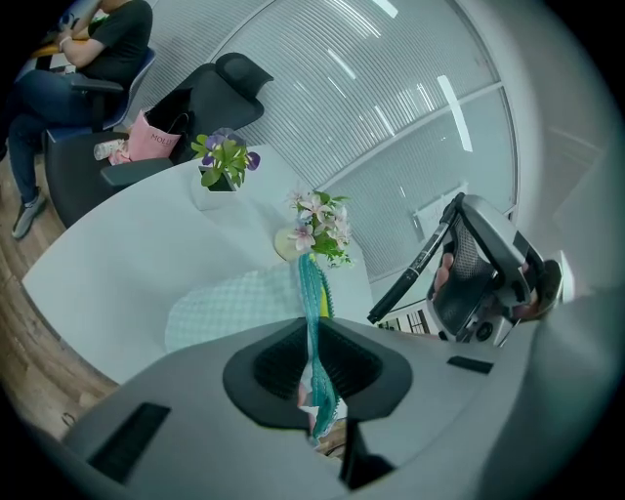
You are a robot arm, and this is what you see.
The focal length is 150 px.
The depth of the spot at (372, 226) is 40.4 in.
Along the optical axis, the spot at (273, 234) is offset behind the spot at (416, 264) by 12.0 in.
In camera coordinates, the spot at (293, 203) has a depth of 13.1 in.
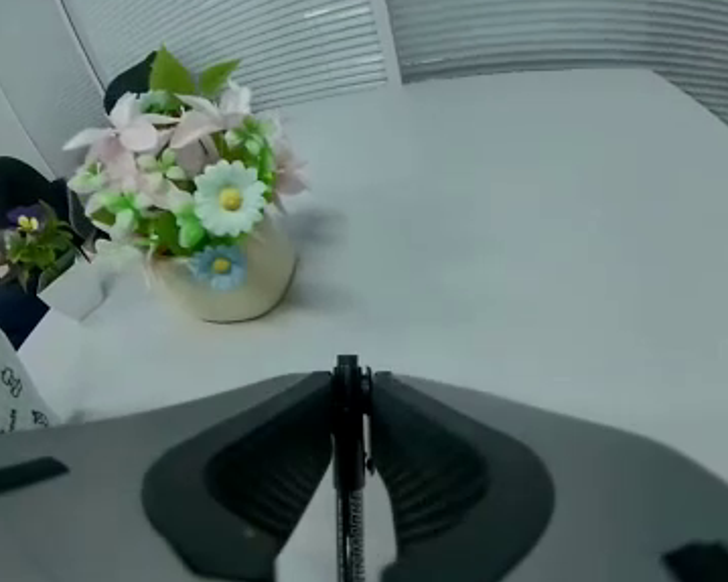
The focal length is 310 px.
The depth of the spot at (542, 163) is 12.1 in.
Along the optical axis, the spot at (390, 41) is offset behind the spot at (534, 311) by 12.5 in.
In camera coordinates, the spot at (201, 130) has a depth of 6.2 in.
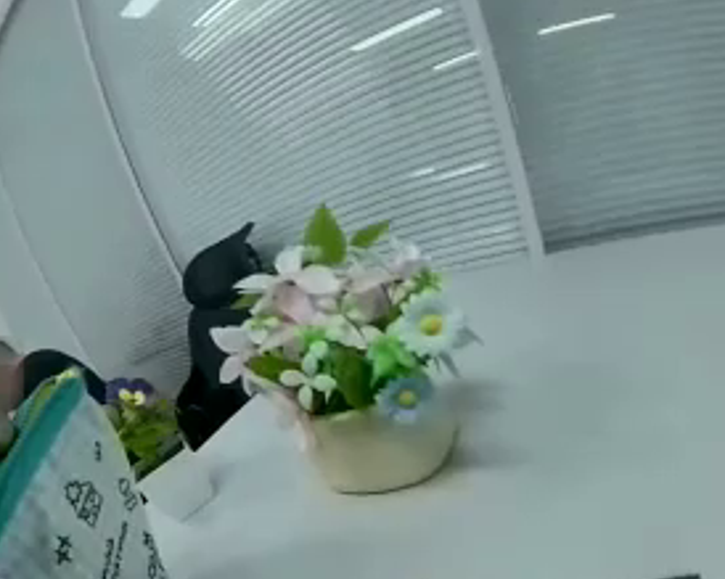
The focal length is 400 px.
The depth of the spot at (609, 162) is 26.2 in.
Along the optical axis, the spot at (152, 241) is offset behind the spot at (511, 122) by 25.2 in.
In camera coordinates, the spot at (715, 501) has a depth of 5.7 in.
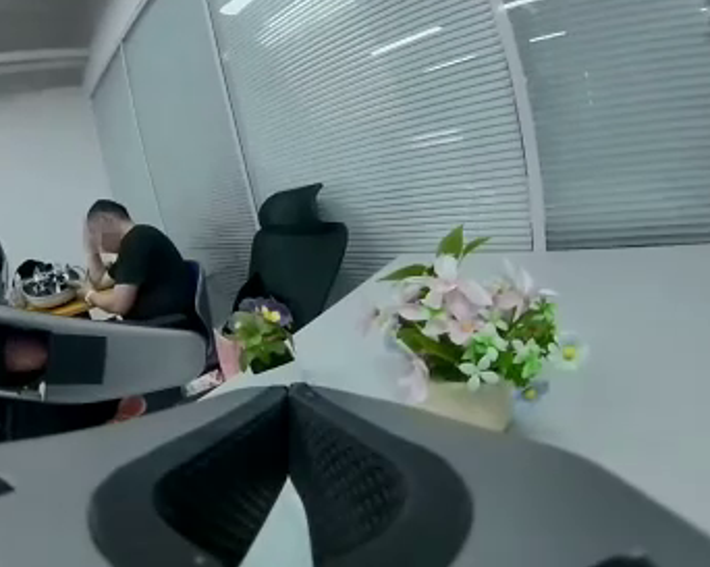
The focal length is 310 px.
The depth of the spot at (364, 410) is 3.7 in.
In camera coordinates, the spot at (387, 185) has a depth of 38.2 in.
